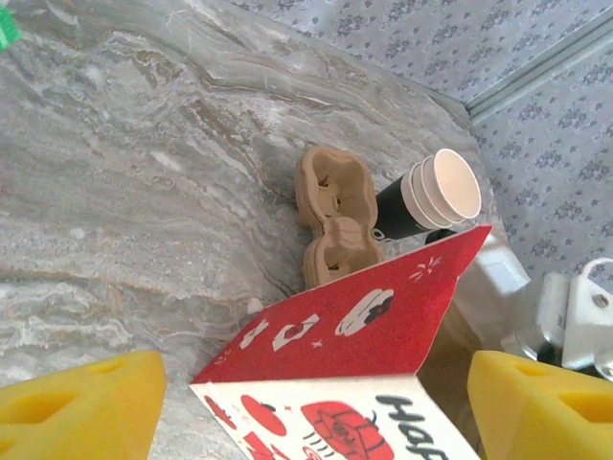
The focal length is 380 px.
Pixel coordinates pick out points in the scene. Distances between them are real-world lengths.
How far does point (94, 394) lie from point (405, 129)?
68.0 cm

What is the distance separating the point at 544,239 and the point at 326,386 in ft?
2.518

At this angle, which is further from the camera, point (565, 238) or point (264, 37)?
point (565, 238)

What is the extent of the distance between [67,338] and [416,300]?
0.274 metres

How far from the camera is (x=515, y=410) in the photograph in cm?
7.3

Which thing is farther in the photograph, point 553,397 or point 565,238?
point 565,238

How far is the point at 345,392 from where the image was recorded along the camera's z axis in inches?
6.78

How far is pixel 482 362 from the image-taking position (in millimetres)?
86

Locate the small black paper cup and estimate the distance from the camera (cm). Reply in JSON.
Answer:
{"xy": [395, 209], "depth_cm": 46.5}

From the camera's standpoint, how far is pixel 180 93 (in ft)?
1.417

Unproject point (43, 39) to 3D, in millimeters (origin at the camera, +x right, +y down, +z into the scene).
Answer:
(-261, -186, 363)

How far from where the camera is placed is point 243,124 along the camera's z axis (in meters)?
0.469

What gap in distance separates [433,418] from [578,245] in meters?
0.750

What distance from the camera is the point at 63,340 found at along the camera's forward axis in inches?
11.56

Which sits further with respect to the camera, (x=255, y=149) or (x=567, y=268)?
(x=567, y=268)

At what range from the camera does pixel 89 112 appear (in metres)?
0.365

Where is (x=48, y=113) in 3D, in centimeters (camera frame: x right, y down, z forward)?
(-24.2, -10.8, 34.3)

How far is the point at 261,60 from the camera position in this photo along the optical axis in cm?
52.7

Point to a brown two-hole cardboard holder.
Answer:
[330, 216]
